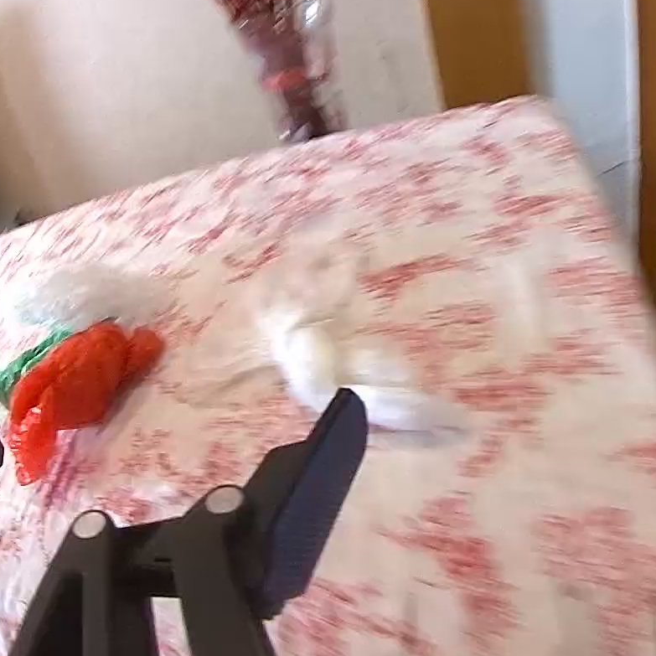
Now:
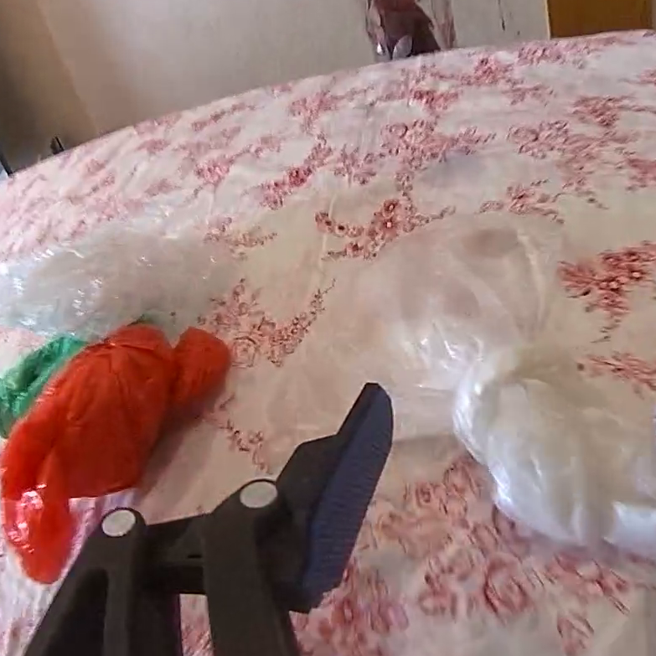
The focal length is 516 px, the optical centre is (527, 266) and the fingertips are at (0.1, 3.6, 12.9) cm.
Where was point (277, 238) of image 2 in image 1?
[198, 273]
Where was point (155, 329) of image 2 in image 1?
[118, 324]
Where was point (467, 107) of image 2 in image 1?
[332, 178]
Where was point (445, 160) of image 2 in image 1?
[310, 216]
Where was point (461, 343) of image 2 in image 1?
[288, 315]
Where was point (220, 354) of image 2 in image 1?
[158, 341]
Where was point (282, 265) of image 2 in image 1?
[200, 289]
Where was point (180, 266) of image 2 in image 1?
[134, 289]
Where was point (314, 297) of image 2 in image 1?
[217, 305]
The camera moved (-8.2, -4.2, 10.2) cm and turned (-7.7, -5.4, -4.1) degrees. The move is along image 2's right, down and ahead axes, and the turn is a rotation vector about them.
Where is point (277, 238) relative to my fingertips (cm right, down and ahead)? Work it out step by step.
In image 1: (198, 273)
Lens distortion: significant, but it mostly cancels in the depth
Without the rotation = (198, 273) rotated by (7.7, 5.4, 4.1) degrees = (263, 184)
Parallax in y = 184 − 238 = -54 px
Pixels from centre = 184 − 266 = -82 px
Depth = (focal length × move down − pixels from centre × move ahead) / parallax = (516 × (-4.2) − (-82) × 10.2) / (-54) = (-2167.2 − (-836.4)) / (-54) = -1330.8 / (-54) = 24.6 cm
Right of the camera ≈ -13.0 cm
Down from the camera ≈ -1.5 cm
From the fingertips = (right, down, depth) − fingertips = (-13.0, -1.5, 24.6) − (0.1, 3.6, 12.9) = (-13.1, -5.1, 11.7) cm
Between the fingers? no
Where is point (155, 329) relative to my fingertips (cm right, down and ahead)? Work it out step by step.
In image 1: (118, 324)
Lens distortion: significant, but it mostly cancels in the depth
Without the rotation = (118, 324) rotated by (7.7, 5.4, 4.1) degrees = (192, 227)
Parallax in y = 227 − 329 = -102 px
Pixels from centre = 227 − 266 = -39 px
Depth = (focal length × move down − pixels from centre × move ahead) / parallax = (516 × (-4.2) − (-39) × 10.2) / (-102) = (-2167.2 − (-397.8)) / (-102) = -1769.4 / (-102) = 17.3 cm
Right of the camera ≈ -15.5 cm
Down from the camera ≈ 2.6 cm
From the fingertips = (right, down, depth) − fingertips = (-15.5, 2.6, 17.3) − (0.1, 3.6, 12.9) = (-15.6, -1.0, 4.4) cm
Between the fingers? no
